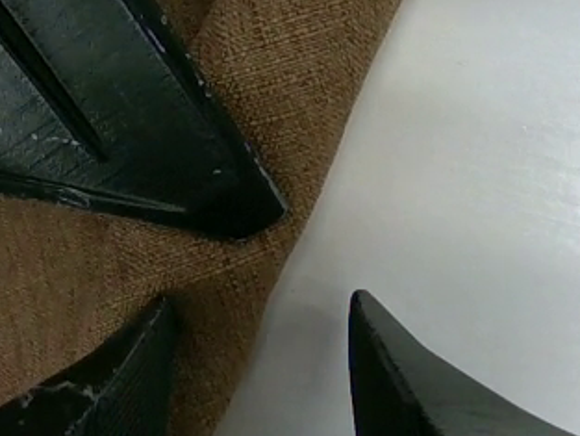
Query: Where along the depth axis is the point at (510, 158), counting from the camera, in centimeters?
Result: 15.1
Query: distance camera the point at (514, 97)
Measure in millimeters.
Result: 151
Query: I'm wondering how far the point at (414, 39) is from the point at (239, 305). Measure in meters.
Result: 0.069
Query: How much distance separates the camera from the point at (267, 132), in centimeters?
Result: 15.6
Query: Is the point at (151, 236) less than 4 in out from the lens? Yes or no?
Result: no
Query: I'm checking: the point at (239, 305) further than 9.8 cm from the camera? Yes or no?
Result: yes
